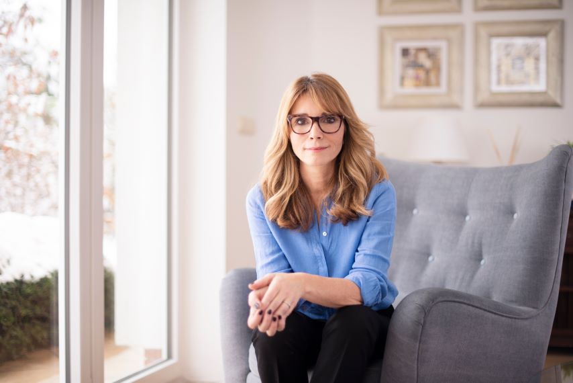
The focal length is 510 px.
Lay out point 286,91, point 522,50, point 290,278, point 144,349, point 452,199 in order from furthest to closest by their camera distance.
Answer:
1. point 522,50
2. point 144,349
3. point 452,199
4. point 286,91
5. point 290,278

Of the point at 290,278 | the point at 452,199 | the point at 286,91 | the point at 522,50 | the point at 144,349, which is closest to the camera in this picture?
the point at 290,278

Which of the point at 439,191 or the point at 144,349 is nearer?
the point at 439,191

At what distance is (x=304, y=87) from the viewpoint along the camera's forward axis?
1.41 m

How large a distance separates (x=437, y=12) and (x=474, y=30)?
0.25 meters

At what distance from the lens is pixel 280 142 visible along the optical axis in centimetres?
147

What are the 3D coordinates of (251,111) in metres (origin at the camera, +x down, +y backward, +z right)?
(-0.44, -2.80, -0.19)

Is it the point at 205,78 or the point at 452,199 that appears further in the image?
the point at 205,78

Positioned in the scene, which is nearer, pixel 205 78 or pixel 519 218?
pixel 519 218

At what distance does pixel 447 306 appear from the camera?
47.9 inches

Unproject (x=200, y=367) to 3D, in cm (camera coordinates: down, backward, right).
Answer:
(85, -244, -41)

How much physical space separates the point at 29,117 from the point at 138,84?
0.69 metres

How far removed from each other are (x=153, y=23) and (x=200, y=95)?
38cm

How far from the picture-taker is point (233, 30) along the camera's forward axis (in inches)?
99.3

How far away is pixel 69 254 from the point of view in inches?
66.9

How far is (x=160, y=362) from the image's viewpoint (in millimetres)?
2336

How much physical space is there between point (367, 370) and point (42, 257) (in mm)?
1065

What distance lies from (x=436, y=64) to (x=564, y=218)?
185cm

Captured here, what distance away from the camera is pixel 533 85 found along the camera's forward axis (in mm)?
3021

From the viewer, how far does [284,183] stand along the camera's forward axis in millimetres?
1465

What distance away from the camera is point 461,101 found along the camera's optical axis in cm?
307

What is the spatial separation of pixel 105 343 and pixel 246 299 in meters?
0.72

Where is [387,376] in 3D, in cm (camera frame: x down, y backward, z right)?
(44, -120, 24)
